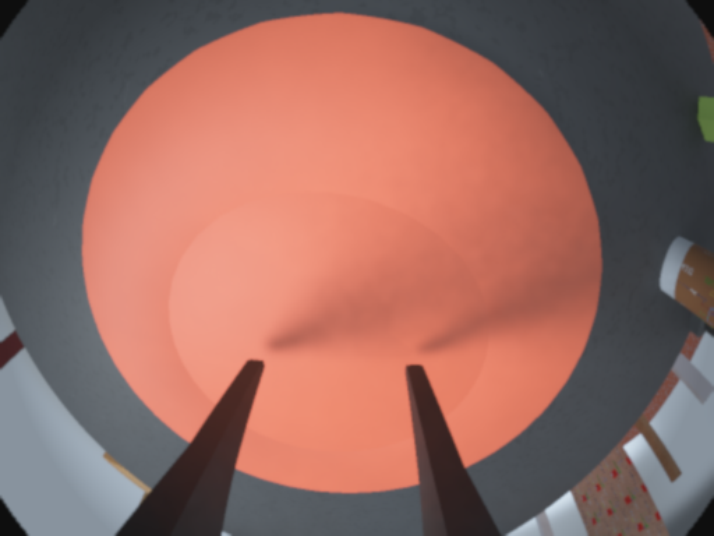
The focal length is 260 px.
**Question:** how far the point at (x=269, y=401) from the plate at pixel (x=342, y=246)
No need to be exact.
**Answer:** 9 centimetres

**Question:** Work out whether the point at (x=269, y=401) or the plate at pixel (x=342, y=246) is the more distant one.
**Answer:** The point at (x=269, y=401)

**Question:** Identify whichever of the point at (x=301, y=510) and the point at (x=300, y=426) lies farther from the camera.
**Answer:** The point at (x=301, y=510)

